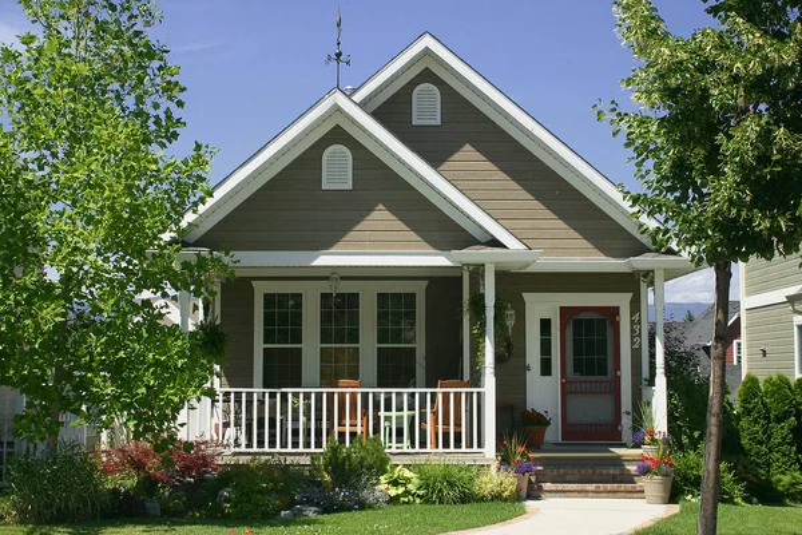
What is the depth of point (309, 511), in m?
11.695
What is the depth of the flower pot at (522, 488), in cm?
1303.9
